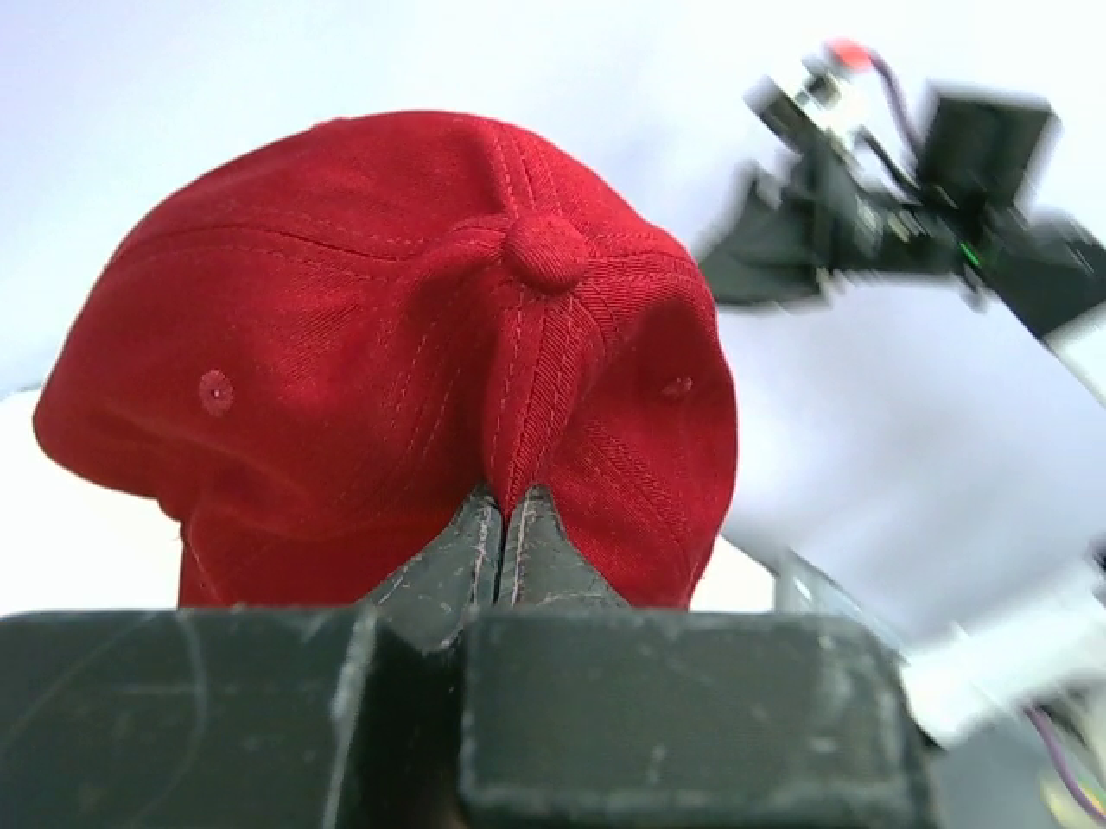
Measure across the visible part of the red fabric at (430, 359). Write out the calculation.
True span ≈ 15.1 cm
Edges: (61, 359), (723, 359)
Span in pixels = 723 - 61 = 662 px
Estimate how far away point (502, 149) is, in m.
0.139
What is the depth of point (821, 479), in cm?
84.9
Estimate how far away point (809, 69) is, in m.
0.430
